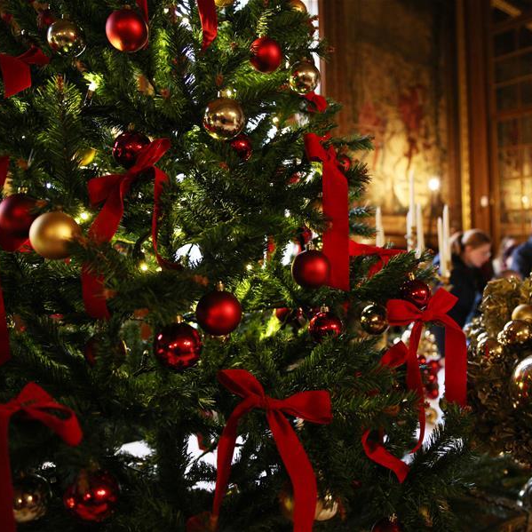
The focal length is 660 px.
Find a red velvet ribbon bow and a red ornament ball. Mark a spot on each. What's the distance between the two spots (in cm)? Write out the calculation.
Red velvet ribbon bow: at (115, 213), depth ≈ 104.9 cm
Red ornament ball: at (92, 496), depth ≈ 96.4 cm
Offset in the image plane ≈ 42.1 cm
Depth offset = 104.9 − 96.4 = 8.5 cm
Straight-line distance = √(offset in the image plane² + depth offset²) = √(42.1² + 8.5²) = 42.9 cm
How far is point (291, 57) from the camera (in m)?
1.430
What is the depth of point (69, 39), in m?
1.174
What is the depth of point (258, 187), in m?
1.190
